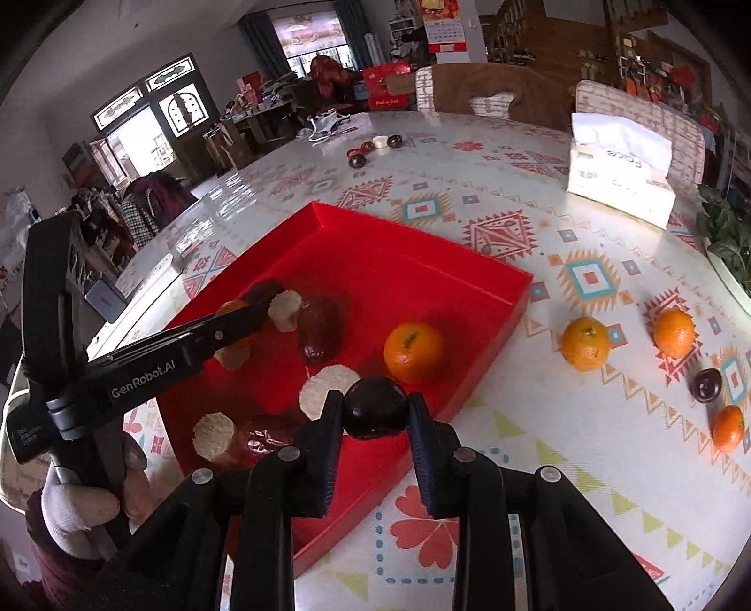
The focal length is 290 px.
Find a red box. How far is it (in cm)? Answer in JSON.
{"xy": [387, 274], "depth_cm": 23.0}
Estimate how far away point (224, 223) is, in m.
0.41
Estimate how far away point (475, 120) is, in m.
0.48
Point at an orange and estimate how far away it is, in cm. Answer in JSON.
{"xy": [585, 340], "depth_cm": 12.9}
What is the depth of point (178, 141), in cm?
317.3
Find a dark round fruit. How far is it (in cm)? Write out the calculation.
Position in the image: (376, 410)
Endpoints: (370, 377), (378, 437)
Size in the image = √((378 − 370)² + (437 − 377)²) = 61 px
True size ≈ 2.5 cm
Depth = focal length × true size ÷ size in the image = 290 × 2.5 ÷ 61 = 11.9 cm
